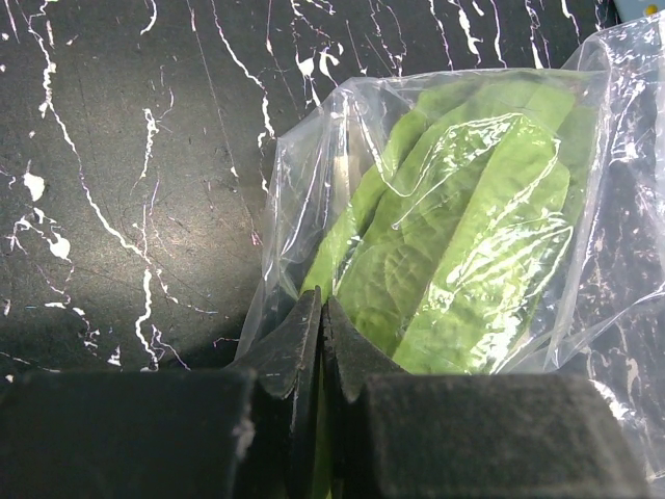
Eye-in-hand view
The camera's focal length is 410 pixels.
the bag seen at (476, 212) left/right of gripper = Right
fingers to the bag forward along the approach axis = 22 millimetres
